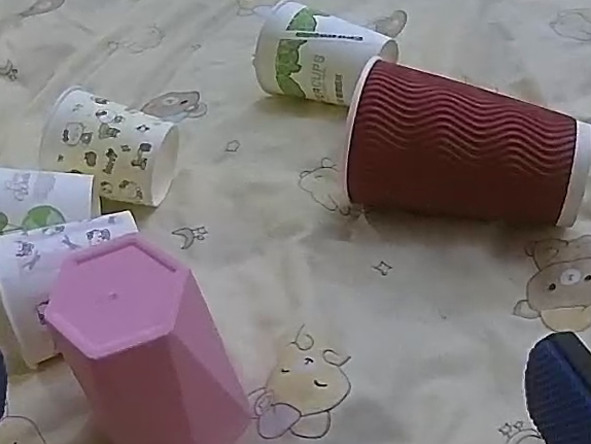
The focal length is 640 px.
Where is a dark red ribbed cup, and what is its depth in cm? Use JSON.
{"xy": [442, 146], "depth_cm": 31.8}
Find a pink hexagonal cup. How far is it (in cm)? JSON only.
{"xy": [127, 313], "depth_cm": 20.2}
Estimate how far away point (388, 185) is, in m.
0.331
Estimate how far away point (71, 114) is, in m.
0.372
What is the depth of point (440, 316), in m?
0.295
